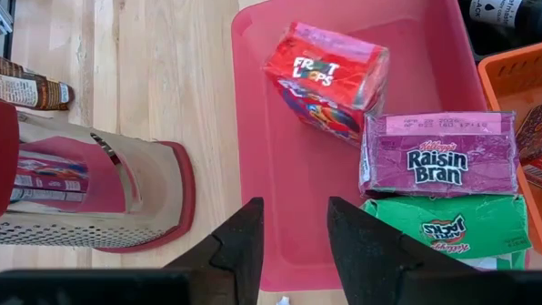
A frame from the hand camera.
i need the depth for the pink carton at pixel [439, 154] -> The scene depth at the pink carton at pixel [439, 154] is 0.15 meters.
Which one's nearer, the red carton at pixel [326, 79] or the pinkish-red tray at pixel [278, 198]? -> Depth-wise, of the red carton at pixel [326, 79] and the pinkish-red tray at pixel [278, 198], the nearer is the red carton.
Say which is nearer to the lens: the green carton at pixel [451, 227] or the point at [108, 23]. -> Comparing the green carton at pixel [451, 227] and the point at [108, 23], the smaller distance from the camera belongs to the green carton at pixel [451, 227].
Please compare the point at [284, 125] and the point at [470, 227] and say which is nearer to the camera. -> Checking the point at [284, 125] against the point at [470, 227], the one with less depth is the point at [470, 227].
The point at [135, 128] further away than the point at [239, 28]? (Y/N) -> Y
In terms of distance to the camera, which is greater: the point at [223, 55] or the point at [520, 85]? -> Comparing the point at [520, 85] and the point at [223, 55], the more distant object is the point at [223, 55].
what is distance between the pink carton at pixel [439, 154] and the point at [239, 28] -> Measured point to point, the pink carton at pixel [439, 154] and the point at [239, 28] are 0.22 meters apart.
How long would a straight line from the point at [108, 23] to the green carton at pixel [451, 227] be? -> The estimated distance from the green carton at pixel [451, 227] to the point at [108, 23] is 0.51 meters.
